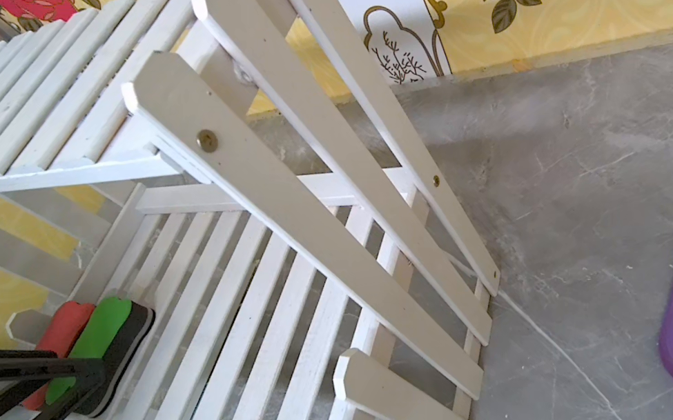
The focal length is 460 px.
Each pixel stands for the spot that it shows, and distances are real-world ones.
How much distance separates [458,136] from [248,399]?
1.066 ft

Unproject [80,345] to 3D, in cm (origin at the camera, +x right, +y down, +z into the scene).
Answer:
(-16.9, 8.8, 36.4)

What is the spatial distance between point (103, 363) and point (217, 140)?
0.755ft

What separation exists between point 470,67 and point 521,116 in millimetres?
130

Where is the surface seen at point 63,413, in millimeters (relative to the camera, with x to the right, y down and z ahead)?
(-152, 111, 309)

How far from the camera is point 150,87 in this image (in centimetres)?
14.4

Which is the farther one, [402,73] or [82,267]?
[402,73]

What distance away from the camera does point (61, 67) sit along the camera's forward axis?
24.6 centimetres

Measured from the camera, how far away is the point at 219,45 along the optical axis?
16.5 centimetres

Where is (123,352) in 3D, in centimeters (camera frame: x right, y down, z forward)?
(-13.8, 9.1, 35.2)

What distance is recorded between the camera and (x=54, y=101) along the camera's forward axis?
0.765ft

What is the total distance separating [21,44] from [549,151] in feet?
1.26

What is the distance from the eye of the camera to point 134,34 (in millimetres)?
225

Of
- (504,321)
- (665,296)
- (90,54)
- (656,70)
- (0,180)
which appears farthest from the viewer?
(656,70)

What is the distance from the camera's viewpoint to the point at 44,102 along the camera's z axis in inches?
9.15

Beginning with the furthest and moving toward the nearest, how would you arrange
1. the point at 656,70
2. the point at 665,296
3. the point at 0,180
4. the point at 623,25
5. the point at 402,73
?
the point at 402,73
the point at 623,25
the point at 656,70
the point at 665,296
the point at 0,180

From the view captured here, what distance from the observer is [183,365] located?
32.6cm

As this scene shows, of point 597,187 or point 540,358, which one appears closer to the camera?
point 540,358

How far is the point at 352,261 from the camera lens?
21.3 cm

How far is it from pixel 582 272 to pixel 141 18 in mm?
321

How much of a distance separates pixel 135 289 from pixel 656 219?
1.345ft

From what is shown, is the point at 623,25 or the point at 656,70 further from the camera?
the point at 623,25

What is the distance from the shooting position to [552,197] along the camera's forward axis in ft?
1.26
